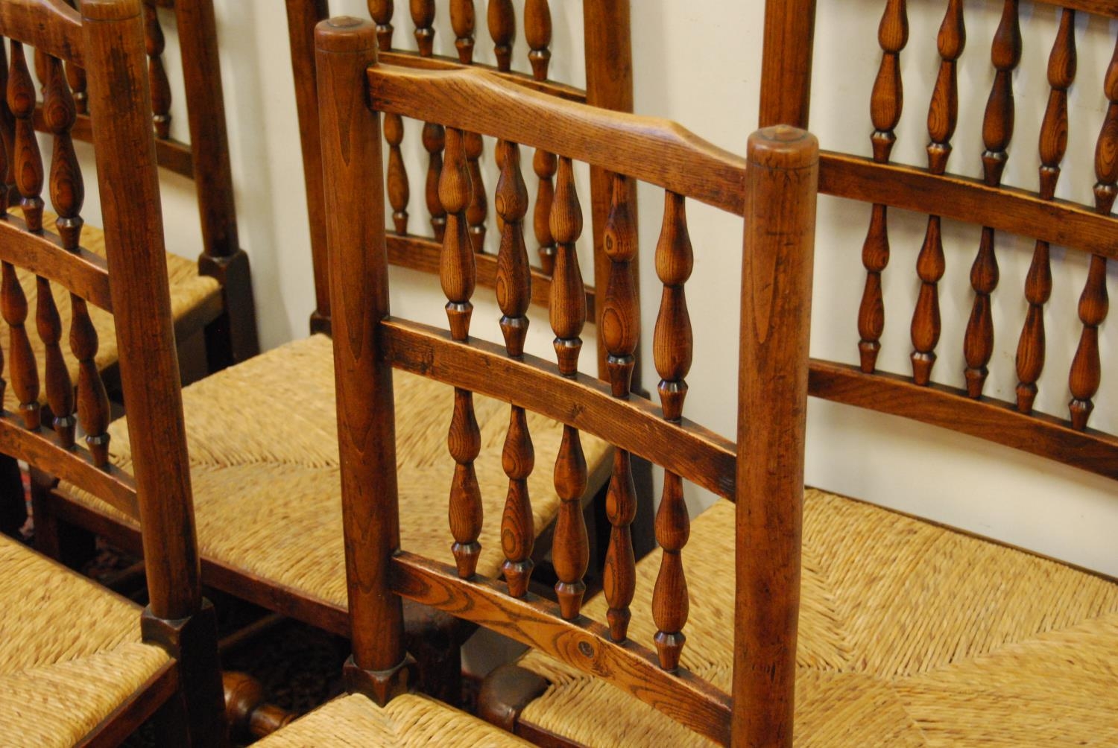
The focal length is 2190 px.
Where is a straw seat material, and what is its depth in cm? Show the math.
Location: (299, 470)
Opposite edges: (62, 488), (604, 470)
Size in the image = √((604 - 62)² + (488 - 470)²) = 542 px
Actual size ≈ 46.2 cm
Depth = focal length · actual size / size in the image = 2190 · 46.2 / 542 = 186.7 cm
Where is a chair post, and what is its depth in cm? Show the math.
Location: (360, 357)
Opposite edges: (343, 17), (382, 699)
Size in the image = √((382 - 343)² + (699 - 17)²) = 683 px
Actual size ≈ 44.6 cm
Depth = focal length · actual size / size in the image = 2190 · 44.6 / 683 = 143.0 cm
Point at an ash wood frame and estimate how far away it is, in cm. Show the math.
Location: (456, 359)
Opposite edges: (367, 24), (736, 739)
Size in the image = √((736 - 367)² + (739 - 24)²) = 805 px
Actual size ≈ 49.9 cm
Depth = focal length · actual size / size in the image = 2190 · 49.9 / 805 = 135.8 cm
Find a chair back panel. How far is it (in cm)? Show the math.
Location: (563, 381)
Opposite edges: (368, 24), (720, 739)
Size in the image = √((720 - 368)² + (739 - 24)²) = 797 px
Actual size ≈ 49.3 cm
Depth = focal length · actual size / size in the image = 2190 · 49.3 / 797 = 135.5 cm
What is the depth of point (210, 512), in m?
1.796
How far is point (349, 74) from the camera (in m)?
1.356
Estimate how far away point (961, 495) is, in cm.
179.8
